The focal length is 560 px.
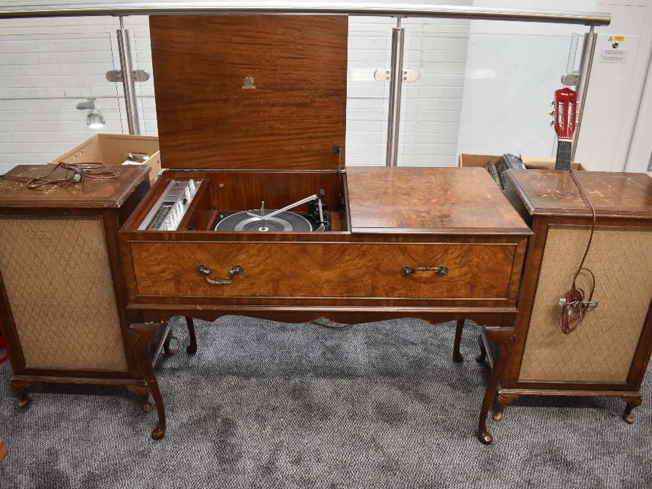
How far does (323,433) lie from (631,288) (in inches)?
40.2

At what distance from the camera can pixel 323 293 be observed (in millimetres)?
1506

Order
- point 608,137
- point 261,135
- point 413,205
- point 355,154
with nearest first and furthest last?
point 413,205 → point 261,135 → point 608,137 → point 355,154

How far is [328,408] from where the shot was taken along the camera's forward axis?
188cm

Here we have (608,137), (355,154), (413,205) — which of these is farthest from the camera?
(355,154)

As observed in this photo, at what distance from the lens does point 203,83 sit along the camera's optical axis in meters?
1.74

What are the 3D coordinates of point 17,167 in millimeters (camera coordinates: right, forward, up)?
(-962, 1720, 241)

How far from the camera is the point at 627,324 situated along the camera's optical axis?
5.49 feet

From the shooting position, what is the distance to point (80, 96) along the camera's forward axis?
2953mm

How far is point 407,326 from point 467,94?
1777 millimetres

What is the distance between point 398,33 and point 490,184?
2.36ft

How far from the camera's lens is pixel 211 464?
1.66 m

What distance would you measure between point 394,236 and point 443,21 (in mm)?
2605

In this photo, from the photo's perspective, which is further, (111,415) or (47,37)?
(47,37)

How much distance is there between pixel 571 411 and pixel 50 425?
172cm

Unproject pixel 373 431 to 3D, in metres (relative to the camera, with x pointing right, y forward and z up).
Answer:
(0.15, 1.79, -0.60)

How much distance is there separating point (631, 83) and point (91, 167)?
2.53m

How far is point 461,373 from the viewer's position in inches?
80.8

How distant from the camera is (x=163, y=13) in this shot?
1.86m

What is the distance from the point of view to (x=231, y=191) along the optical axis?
1.86m

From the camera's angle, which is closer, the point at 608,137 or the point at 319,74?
the point at 319,74

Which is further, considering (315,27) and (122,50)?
(122,50)

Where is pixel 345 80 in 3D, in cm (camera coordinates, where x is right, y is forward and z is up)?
(6, 175, 51)
